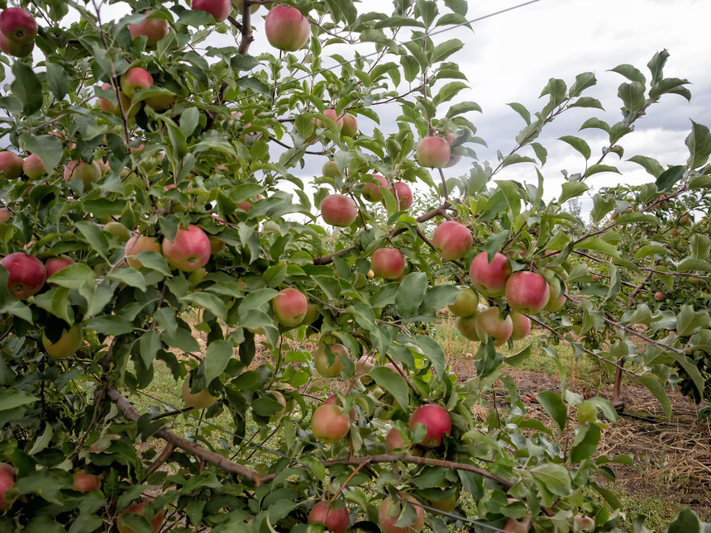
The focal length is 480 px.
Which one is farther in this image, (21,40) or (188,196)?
(21,40)

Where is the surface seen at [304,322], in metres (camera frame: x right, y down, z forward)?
(-0.12, 0.13, 1.09)

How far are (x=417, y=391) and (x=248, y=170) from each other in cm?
65

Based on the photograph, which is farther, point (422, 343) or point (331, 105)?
point (331, 105)

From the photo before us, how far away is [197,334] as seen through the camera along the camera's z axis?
5376mm

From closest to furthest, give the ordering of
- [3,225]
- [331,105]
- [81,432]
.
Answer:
1. [3,225]
2. [81,432]
3. [331,105]

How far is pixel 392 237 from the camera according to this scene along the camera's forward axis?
1092 millimetres

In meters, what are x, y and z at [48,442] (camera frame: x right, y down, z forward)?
(-0.67, 0.39, 1.03)

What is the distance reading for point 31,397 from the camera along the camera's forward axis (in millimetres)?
732

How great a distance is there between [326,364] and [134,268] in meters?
0.52

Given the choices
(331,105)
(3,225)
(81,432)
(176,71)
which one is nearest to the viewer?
(3,225)

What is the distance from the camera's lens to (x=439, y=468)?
876mm

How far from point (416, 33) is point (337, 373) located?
828 mm

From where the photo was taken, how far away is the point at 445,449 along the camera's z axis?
949 millimetres

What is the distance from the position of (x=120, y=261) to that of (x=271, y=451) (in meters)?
0.56

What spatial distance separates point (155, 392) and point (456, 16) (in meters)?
4.02

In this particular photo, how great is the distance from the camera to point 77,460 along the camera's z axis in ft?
3.35

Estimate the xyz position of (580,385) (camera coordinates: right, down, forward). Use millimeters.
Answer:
(2130, 1126, 4589)

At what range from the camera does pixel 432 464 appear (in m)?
0.86

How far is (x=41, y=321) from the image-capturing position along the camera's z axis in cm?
85

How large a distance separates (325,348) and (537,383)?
4153mm

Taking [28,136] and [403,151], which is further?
[403,151]

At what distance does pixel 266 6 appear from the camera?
4.52ft
